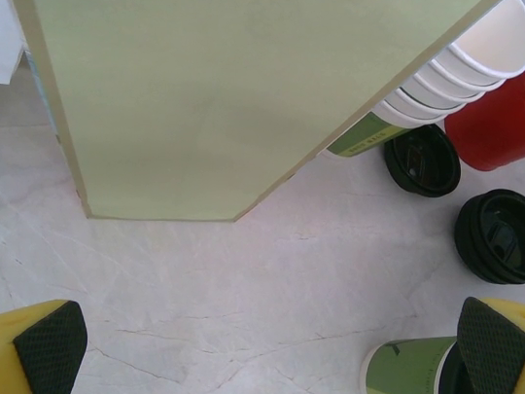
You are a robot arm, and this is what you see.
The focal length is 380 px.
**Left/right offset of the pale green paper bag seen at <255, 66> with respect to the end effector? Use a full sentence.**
Measured left/right from the fingertips, the pale green paper bag seen at <255, 66> sits 0.5 centimeters left.

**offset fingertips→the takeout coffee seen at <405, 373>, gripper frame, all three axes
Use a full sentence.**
Using the gripper's own axes, the move from the fingertips to the takeout coffee seen at <405, 373> is 9.1 centimeters right, 15.7 centimeters down and 10.1 centimeters forward.

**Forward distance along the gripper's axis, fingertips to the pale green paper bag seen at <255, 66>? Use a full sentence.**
In the gripper's forward direction, the gap from the tips to the pale green paper bag seen at <255, 66> measures 4.7 centimeters.

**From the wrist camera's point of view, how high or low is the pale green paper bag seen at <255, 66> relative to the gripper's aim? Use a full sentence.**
Aligning the fingers with the pale green paper bag seen at <255, 66>, as seen in the wrist camera, takes a vertical move of 5.2 centimeters up.

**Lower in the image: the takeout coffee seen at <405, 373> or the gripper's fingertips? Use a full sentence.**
In the image, the takeout coffee seen at <405, 373> appears lower than the gripper's fingertips.

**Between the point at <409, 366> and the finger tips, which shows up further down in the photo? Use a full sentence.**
In the photo, the point at <409, 366> appears further down.

